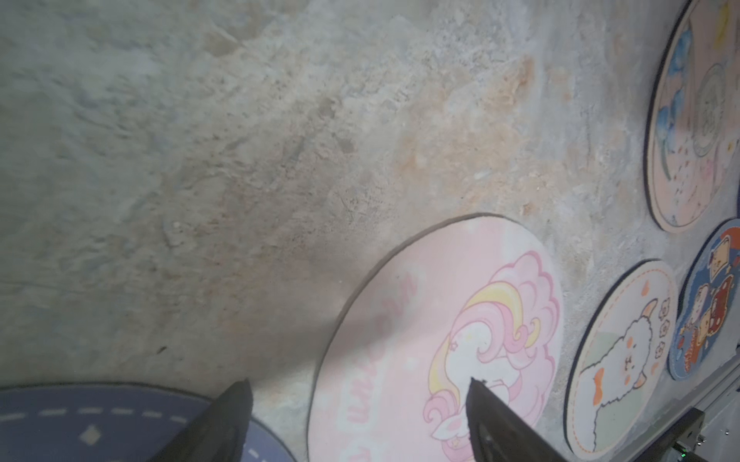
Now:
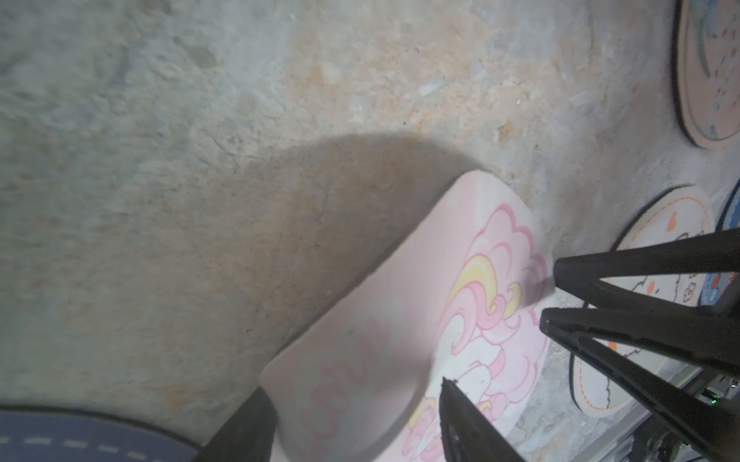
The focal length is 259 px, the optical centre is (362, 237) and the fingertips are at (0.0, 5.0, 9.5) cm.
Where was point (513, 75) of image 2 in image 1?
[536, 170]
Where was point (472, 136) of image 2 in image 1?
[505, 210]
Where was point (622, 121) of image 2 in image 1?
[608, 206]
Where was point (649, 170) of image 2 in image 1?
[627, 245]
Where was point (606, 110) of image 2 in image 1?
[598, 198]
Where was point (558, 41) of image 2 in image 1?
[567, 149]
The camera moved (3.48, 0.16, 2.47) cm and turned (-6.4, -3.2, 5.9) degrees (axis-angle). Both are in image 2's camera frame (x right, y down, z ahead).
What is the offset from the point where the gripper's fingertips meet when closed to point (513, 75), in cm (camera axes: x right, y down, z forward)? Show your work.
Match in image 1: (536, 170)
Lens distortion: small
Corrected for the turn = (536, 170) rotated by (6.4, 3.2, -5.9) degrees = (556, 114)
Disparity in x = 556 - 513 = 43 px
Pixels from centre = 556 - 362 = 194 px
Depth = (focal length × move right - pixels from centre × move ahead) / disparity = (259 × 3.48 - 194 × 2.47) / 43 = (901.32 - 479.18) / 43 = 422.14 / 43 = 9.8 cm
Right of the camera ≈ 5.8 cm
Down from the camera ≈ -5.8 cm
Offset = (right, down, depth) - fingertips = (5.8, -5.8, 9.8) - (0.0, 5.0, 9.5) = (5.8, -10.8, 0.3) cm
If I closed now, would that point be between the fingertips? no
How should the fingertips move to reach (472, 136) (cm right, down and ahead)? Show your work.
Match in image 1: (505, 210)
Lens distortion: small
Corrected for the turn = (505, 210) rotated by (6.4, 3.2, -5.9) degrees = (523, 163)
Disparity in x = 523 - 472 = 51 px
Pixels from centre = 523 - 362 = 161 px
Depth = (focal length × move right - pixels from centre × move ahead) / disparity = (259 × 3.48 - 161 × 2.47) / 51 = (901.32 - 397.67) / 51 = 503.65 / 51 = 9.9 cm
Right of the camera ≈ 4.2 cm
Down from the camera ≈ -3.6 cm
Offset = (right, down, depth) - fingertips = (4.2, -3.6, 9.9) - (0.0, 5.0, 9.5) = (4.2, -8.6, 0.4) cm
If I closed now, would that point be between the fingertips? no
